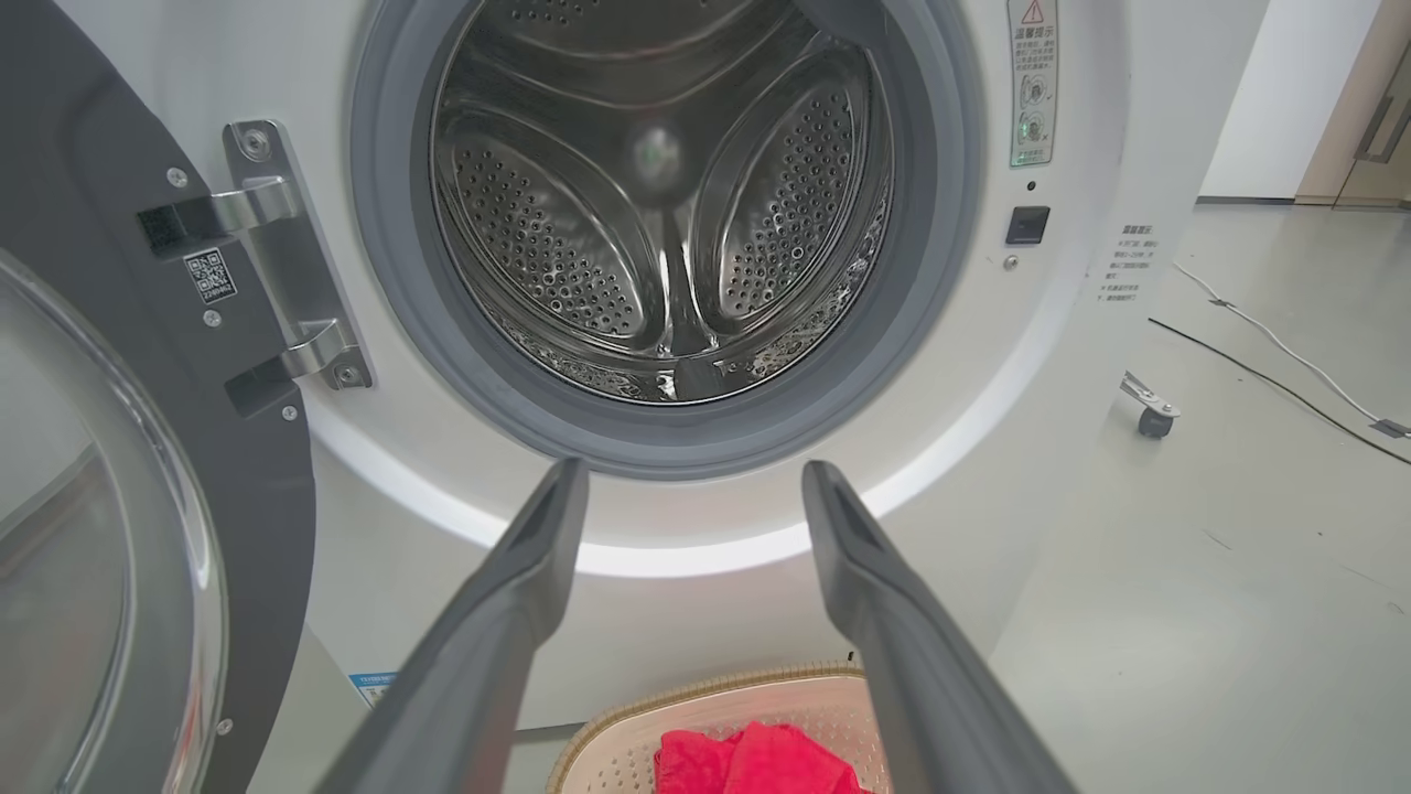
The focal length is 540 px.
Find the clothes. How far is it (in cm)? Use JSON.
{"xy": [755, 761], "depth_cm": 36.4}
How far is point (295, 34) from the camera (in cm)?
21.7
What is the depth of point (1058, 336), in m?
0.318
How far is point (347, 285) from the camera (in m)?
0.277
